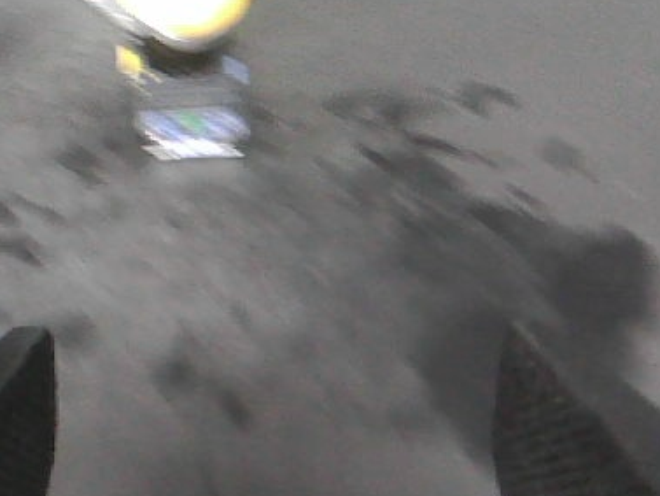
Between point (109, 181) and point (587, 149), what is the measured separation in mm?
187

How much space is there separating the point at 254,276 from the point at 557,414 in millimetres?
210

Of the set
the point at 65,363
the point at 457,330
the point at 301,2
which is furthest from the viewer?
the point at 301,2

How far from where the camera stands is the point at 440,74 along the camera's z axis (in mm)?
362

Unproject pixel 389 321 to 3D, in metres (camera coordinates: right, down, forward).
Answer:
(0.020, 0.025, 0.302)

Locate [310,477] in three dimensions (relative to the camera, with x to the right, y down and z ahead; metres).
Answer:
(-0.006, 0.070, 0.273)

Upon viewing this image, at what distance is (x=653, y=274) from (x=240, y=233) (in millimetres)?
150

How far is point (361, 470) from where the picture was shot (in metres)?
0.276

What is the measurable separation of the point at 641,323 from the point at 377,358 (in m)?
0.094

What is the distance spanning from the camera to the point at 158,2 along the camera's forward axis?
0.869 feet

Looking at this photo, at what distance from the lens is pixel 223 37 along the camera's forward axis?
0.916 ft

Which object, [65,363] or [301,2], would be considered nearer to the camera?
[65,363]

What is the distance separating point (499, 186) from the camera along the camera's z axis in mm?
336

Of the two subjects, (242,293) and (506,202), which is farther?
(506,202)

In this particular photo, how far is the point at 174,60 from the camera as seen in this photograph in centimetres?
28.3

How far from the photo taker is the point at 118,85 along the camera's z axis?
13.40 inches

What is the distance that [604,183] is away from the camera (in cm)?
34.2

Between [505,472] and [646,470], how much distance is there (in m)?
0.038

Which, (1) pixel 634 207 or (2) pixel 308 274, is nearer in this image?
(2) pixel 308 274

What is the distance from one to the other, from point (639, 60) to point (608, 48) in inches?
0.55

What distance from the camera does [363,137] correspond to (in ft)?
1.117

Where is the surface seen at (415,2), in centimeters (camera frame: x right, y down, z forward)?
(3.8, -10.9, 38.1)

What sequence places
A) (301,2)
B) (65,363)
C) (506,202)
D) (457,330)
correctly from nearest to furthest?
(65,363) < (457,330) < (506,202) < (301,2)
